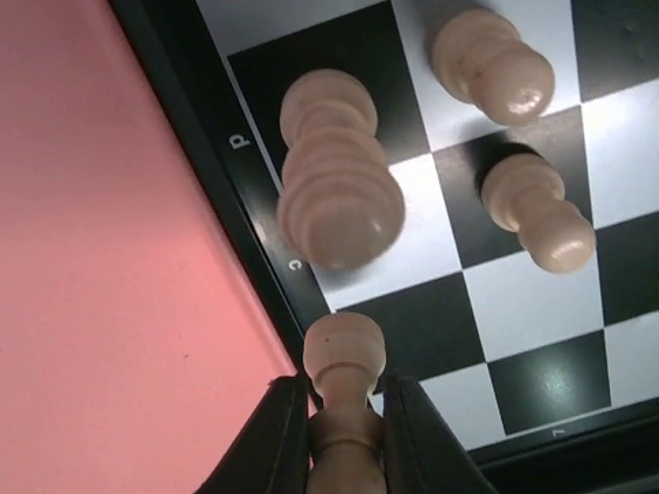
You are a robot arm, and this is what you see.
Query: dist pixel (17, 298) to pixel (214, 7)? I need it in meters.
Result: approx 0.094 m
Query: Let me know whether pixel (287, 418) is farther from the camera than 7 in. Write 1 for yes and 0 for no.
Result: 0
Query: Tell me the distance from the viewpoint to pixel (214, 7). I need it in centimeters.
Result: Somewhere near 9.2 cm.
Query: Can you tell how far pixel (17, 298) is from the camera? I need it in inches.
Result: 5.5 in.
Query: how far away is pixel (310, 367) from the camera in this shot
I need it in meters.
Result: Close to 0.105 m.
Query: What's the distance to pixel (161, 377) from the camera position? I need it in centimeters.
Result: It's roughly 15.6 cm from the lens.
